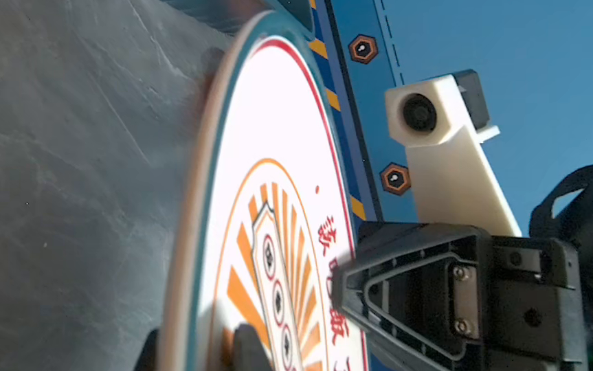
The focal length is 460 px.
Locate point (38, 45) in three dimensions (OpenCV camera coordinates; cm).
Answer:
(-10.8, -5.3, 17.1)

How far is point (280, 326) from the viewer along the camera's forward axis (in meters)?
0.148

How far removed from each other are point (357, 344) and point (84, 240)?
0.127 meters

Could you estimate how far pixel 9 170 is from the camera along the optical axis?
0.499ft

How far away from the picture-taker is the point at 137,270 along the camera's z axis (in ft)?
0.740

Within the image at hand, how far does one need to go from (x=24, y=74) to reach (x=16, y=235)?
0.058 m

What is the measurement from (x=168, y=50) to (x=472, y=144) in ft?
0.611

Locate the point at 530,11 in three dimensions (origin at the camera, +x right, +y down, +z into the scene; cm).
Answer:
(32.8, -24.0, 71.3)

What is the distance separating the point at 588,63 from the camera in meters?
0.707

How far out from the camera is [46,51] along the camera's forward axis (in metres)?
0.175

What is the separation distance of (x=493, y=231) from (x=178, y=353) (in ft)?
0.755

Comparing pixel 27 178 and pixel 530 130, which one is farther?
pixel 530 130

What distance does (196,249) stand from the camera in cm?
7.3

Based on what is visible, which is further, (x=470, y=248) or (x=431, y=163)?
(x=431, y=163)

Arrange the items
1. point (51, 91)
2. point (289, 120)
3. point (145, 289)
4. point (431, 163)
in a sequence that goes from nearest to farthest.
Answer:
point (289, 120)
point (51, 91)
point (145, 289)
point (431, 163)

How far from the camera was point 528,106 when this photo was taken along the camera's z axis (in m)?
0.727

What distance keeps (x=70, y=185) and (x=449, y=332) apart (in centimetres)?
17.8

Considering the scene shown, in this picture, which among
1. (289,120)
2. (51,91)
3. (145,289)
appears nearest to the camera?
(289,120)

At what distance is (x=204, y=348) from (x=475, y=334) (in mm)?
189

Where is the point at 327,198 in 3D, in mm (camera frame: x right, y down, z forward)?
(10, 4, 197)

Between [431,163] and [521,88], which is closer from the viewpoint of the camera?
[431,163]

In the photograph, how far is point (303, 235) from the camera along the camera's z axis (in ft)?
0.566

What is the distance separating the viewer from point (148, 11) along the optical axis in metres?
0.272
